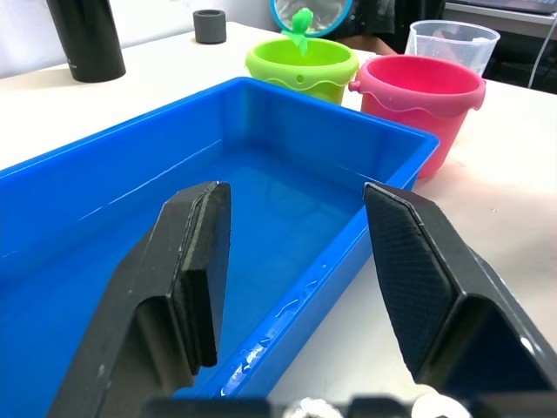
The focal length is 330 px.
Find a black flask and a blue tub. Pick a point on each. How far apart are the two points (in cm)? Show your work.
Black flask: at (74, 17), depth: about 46.8 cm
Blue tub: at (242, 137), depth: about 35.2 cm
Offset in the image plane: about 31.6 cm
Depth offset = 46.8 - 35.2 = 11.6 cm
Straight-line distance = sqrt(offset in the image plane^2 + depth offset^2) = sqrt(31.6^2 + 11.6^2) = 33.7 cm
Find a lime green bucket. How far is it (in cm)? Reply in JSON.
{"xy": [319, 74], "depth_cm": 32.3}
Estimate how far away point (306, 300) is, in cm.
14.0
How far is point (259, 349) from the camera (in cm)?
12.3
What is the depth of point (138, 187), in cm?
27.9
